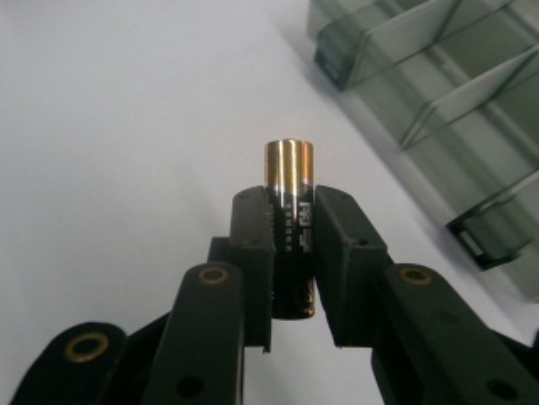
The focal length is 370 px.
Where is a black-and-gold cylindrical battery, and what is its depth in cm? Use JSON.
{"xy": [288, 152], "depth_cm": 10.9}
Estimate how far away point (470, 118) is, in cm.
20.5
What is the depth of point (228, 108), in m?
0.213
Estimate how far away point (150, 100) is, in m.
0.217
